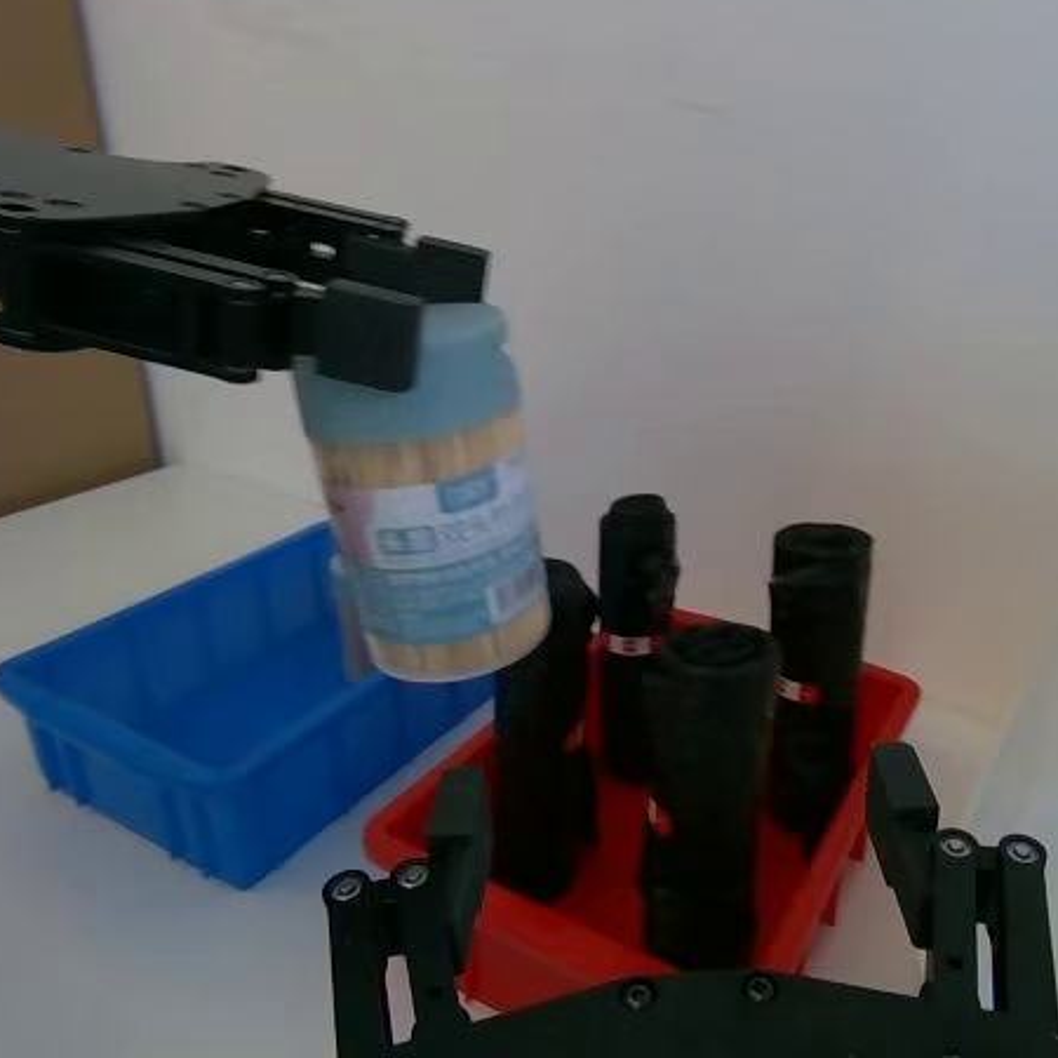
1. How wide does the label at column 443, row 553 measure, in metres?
Maybe 0.043 m.
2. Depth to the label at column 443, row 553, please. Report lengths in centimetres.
20.4 cm from the camera.
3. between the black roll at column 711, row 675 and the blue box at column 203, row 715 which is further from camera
My answer is the blue box.
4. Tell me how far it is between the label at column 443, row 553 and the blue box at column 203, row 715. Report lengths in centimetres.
Looks like 43.3 cm.
